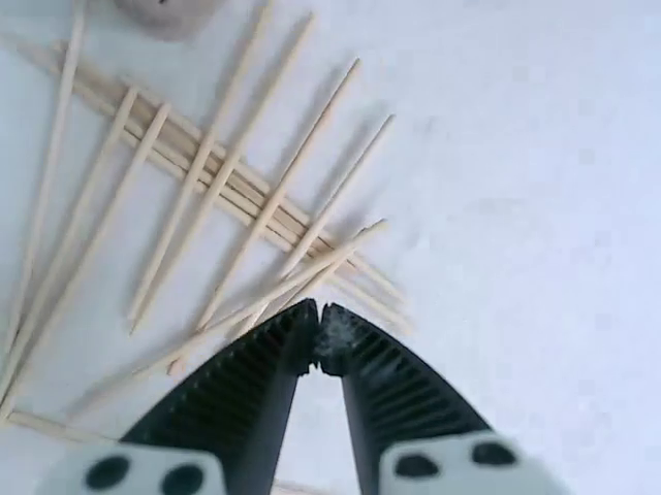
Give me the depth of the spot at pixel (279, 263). Roughly 0.250 m
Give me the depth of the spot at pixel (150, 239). Roughly 0.244 m
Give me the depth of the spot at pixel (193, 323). Roughly 0.248 m
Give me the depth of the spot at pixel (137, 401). Roughly 0.247 m
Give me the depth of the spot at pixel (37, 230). Roughly 0.238 m
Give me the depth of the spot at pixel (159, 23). Roughly 0.238 m
